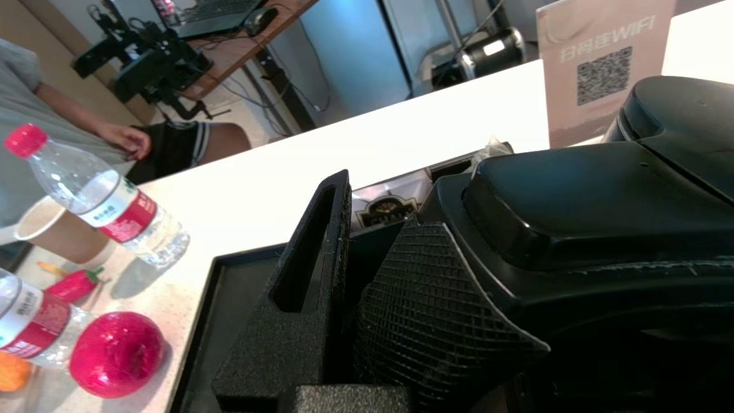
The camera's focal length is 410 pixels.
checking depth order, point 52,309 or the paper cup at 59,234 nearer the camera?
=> Out of point 52,309 and the paper cup at 59,234, closest to the camera is point 52,309.
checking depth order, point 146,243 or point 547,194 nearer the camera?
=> Out of point 146,243 and point 547,194, closest to the camera is point 547,194.
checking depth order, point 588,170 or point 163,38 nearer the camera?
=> Out of point 588,170 and point 163,38, closest to the camera is point 588,170.
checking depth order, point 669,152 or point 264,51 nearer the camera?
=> Out of point 669,152 and point 264,51, closest to the camera is point 669,152.
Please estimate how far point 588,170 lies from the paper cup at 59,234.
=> The paper cup at 59,234 lies at a distance from point 588,170 of about 25.0 inches.
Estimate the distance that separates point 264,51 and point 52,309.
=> A straight line from point 264,51 to point 52,309 would be 44.8 inches long.
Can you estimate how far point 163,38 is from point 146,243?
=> The straight-line distance between point 146,243 and point 163,38 is 27.5 inches.
